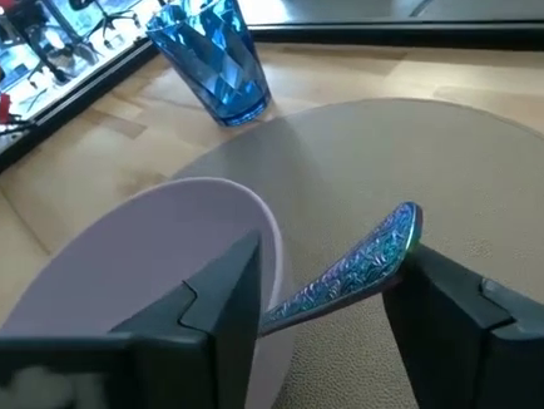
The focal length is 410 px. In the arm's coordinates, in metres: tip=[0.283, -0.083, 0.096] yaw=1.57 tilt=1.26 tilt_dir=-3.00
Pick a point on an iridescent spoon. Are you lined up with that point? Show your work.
Iridescent spoon: pixel (362, 275)
Going straight down, the gripper lands at: (422, 403)
Offset right in the image ≈ 0.010 m (measured parallel to the ground, though from here the point appears left of the landing spot)
Offset up in the image ≈ -0.018 m (measured parallel to the ground, though from here the point appears above the landing spot)
Image right, in the arm's axes = (cos(yaw), sin(yaw)) = (cos(1.57), sin(1.57)) = (0.001, 1.000)
Image up, in the arm's axes = (-sin(yaw), cos(yaw)) = (-1.000, 0.001)
Move = offset right × image right + offset up × image up = 0.010 × (0.001, 1.000) + (-0.018) × (-1.000, 0.001) = (0.018, 0.010) m
New position = tip + move = (0.283, -0.083) + (0.018, 0.010) = (0.301, -0.073) m
Distance to move = √(0.018² + 0.010²) = 0.021 m
Lined up (within 0.02 m)? 0.021 ≥ 0.02, so no
